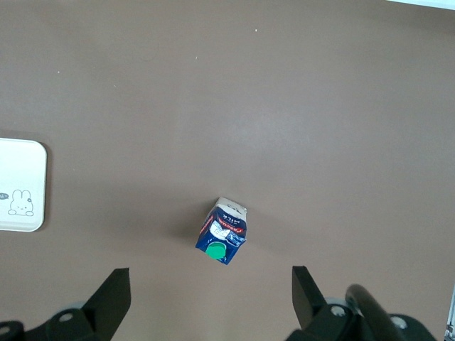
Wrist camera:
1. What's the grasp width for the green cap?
0.034 metres
